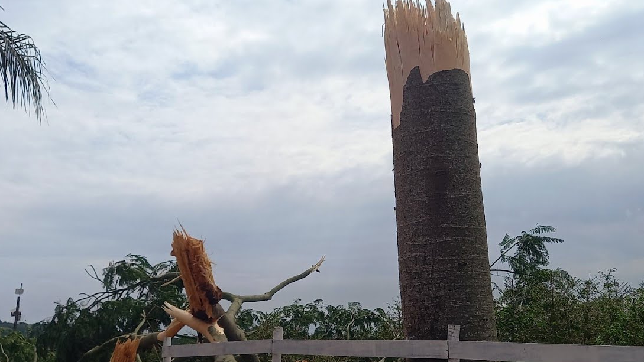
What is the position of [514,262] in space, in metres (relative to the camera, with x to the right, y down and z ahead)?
(3.70, 1.57, 11.47)

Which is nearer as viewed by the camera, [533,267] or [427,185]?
[427,185]

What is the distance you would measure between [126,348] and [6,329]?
8376 millimetres

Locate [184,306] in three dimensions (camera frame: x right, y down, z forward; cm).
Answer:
(-232, 213, 1033)

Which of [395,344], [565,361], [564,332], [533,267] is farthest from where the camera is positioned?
[533,267]

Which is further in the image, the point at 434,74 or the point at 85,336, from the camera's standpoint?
the point at 85,336

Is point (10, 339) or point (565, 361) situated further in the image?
point (10, 339)

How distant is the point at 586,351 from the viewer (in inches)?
143

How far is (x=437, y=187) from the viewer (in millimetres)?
4812

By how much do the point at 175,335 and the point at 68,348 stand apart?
7.48 feet

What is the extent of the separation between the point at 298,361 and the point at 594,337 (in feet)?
13.0

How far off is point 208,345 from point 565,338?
4.56 meters

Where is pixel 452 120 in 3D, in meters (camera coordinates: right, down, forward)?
(1.08, -0.51, 5.00)

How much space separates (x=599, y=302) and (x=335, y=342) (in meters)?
4.86

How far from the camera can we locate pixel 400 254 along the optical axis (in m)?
4.95

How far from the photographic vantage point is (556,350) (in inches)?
148

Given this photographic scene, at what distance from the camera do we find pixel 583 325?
7.86 m

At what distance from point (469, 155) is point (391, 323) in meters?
4.94

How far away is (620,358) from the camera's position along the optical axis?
139 inches

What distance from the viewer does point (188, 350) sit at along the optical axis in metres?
6.66

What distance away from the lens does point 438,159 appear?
4.87m

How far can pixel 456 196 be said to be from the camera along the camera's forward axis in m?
4.79

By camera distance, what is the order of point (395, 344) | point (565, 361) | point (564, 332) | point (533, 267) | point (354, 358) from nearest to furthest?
1. point (565, 361)
2. point (395, 344)
3. point (564, 332)
4. point (354, 358)
5. point (533, 267)
